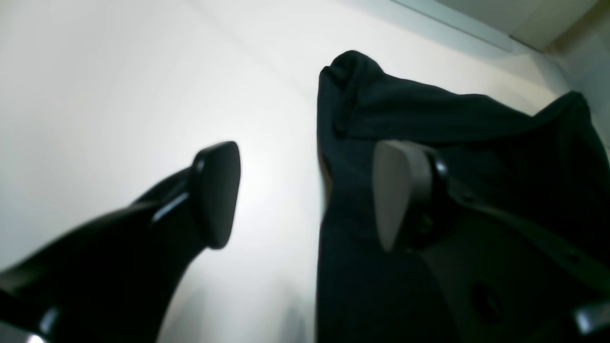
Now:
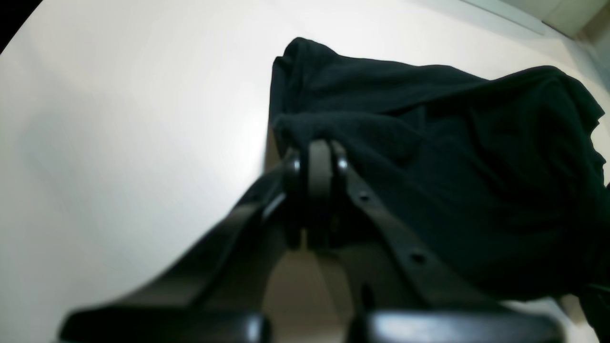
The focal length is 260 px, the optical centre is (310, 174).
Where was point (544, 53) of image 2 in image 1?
[514, 72]
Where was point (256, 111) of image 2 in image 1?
hidden
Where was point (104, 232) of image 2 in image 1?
out of view
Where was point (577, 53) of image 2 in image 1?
[545, 69]
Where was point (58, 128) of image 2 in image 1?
out of view
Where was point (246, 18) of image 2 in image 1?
[170, 41]
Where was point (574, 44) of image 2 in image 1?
[543, 58]
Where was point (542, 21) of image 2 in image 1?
[509, 35]
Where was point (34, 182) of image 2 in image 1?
out of view
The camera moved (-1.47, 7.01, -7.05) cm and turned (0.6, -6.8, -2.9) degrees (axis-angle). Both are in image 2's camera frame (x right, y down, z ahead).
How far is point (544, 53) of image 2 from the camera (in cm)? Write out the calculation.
Match in image 1: (514, 72)
Lens distortion: small
With the camera's turn undone = (514, 72) rotated by (-0.6, 6.8, 2.9) degrees = (574, 76)
Parallax in x = 574 - 544 = 30 px
Pixels from centre = 574 - 310 = 264 px
Depth = (focal length * move right - pixels from centre * move ahead) / parallax = (260 * (-1.47) - 264 * (-7.05)) / 30 = (-382.2 - (-1861.2)) / 30 = 1479 / 30 = 49.3 cm
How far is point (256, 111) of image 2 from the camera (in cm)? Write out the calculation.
Match in image 1: hidden, so can't triangulate
Estimated depth ~ 27.5 cm
